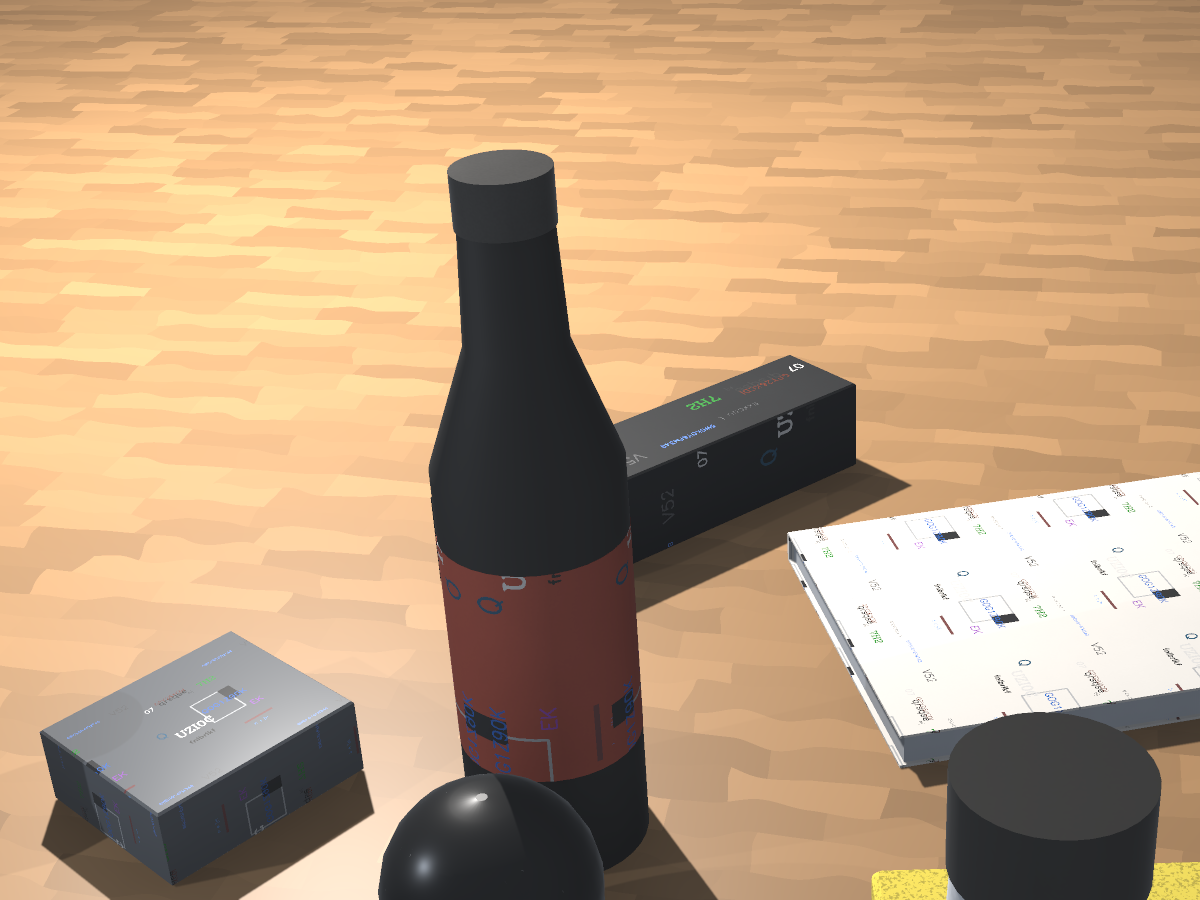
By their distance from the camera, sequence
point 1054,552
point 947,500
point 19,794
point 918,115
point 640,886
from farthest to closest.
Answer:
point 918,115 → point 947,500 → point 1054,552 → point 19,794 → point 640,886

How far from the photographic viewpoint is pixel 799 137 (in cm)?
125.3

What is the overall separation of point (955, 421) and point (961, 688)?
0.236m

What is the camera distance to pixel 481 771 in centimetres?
59.6

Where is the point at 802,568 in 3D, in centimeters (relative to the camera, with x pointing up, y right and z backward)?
(-4.8, 8.2, -75.7)

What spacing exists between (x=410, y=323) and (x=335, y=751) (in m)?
0.404

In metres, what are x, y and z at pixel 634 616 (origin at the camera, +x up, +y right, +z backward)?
(-0.052, 0.011, -0.587)

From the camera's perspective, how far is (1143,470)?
2.690ft

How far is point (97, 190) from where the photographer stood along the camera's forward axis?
1.246m

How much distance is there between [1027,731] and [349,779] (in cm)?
41.6

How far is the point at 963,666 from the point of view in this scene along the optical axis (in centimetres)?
67.3

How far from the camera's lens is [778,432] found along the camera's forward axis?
0.802 m

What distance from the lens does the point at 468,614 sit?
56.7 centimetres

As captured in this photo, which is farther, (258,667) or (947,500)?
(947,500)

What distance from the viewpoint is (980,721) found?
644 mm

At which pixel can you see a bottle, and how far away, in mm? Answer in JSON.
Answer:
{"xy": [535, 519], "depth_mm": 542}

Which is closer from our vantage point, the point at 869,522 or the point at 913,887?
the point at 913,887

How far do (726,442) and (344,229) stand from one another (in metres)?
0.442
